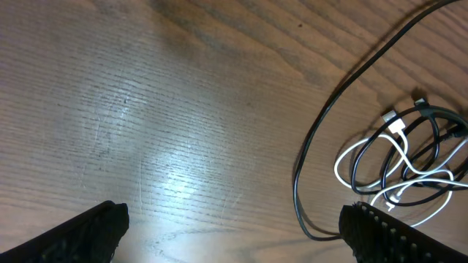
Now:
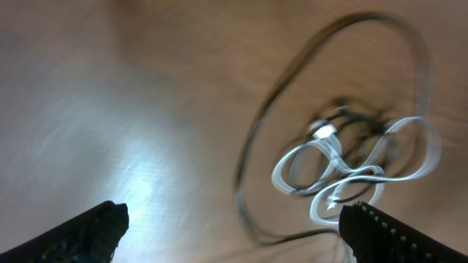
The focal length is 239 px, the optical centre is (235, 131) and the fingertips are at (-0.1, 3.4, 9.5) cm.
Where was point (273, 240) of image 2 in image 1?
[322, 236]
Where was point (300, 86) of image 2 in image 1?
[377, 73]
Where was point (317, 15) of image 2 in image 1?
out of view
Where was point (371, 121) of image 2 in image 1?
[453, 119]
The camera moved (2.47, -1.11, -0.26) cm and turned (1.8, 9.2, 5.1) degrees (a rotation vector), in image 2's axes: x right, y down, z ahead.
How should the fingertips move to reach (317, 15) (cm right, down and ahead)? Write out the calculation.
In image 1: out of view, so can't triangulate
Estimated depth ≈ 21.3 cm
Right of the camera ≈ 7.4 cm
Down from the camera ≈ -10.5 cm
Offset = (right, down, depth) - fingertips = (7.4, -10.5, 21.3) - (-0.1, 3.4, 9.5) = (7.5, -13.9, 11.8) cm
If I closed now, would that point be between the fingertips? no
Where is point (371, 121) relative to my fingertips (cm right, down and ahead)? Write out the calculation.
In image 1: (453, 119)
Lens distortion: small, but the point shifts too little to triangulate reliably
Estimated depth ≈ 29.6 cm
Right of the camera = (x - centre x) * depth / focal length = (371 - 235) * 29.6 / 239 = 16.8 cm
Down from the camera = (y - centre y) * depth / focal length = (121 - 131) * 29.6 / 239 = -1.2 cm
Offset = (right, down, depth) - fingertips = (16.8, -1.2, 29.6) - (-0.1, 3.4, 9.5) = (16.9, -4.6, 20.1) cm
If I closed now, would that point be between the fingertips? no
